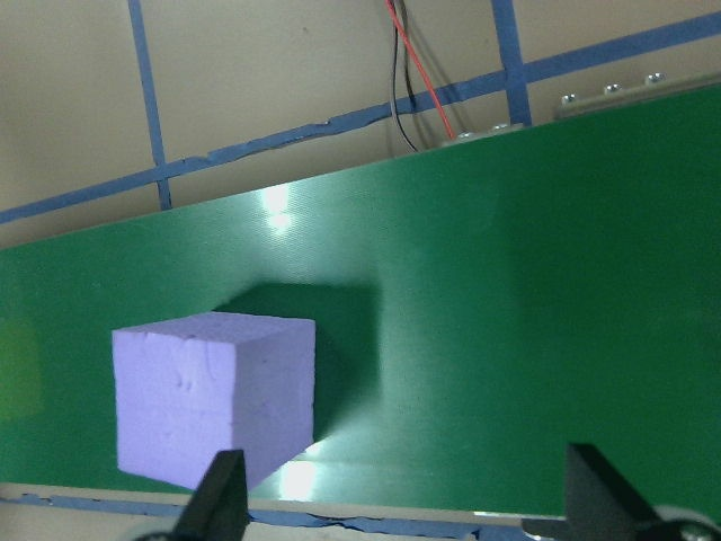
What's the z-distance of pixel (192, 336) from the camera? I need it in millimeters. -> 207 mm
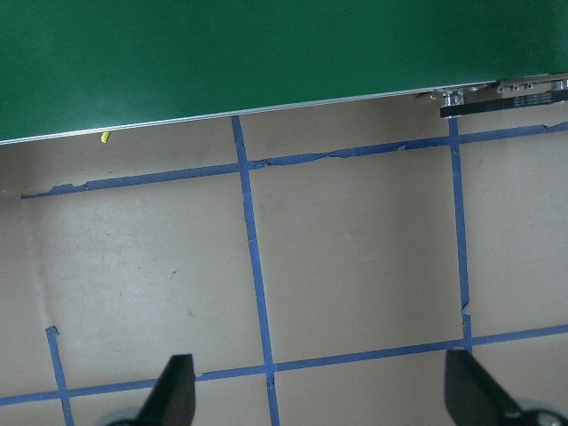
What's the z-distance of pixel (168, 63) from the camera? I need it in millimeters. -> 371 mm
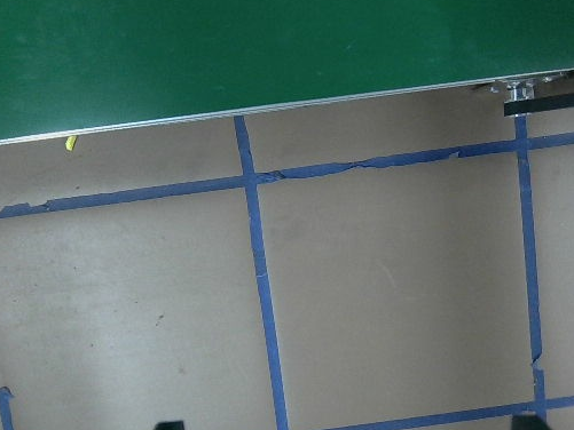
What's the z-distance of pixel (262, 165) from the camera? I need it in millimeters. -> 461 mm
